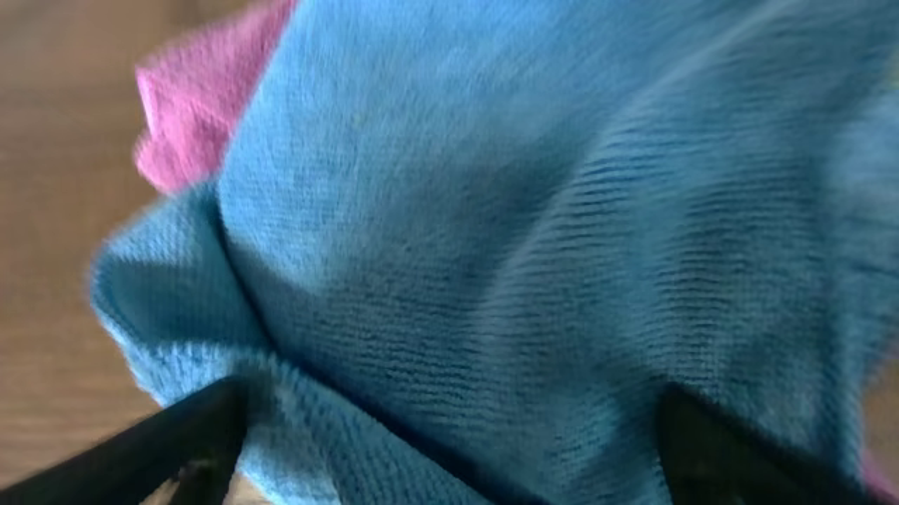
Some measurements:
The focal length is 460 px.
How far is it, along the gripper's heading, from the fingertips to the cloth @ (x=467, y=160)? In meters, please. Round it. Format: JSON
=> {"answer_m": 0.03}
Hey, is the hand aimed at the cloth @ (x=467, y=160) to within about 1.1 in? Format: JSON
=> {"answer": false}
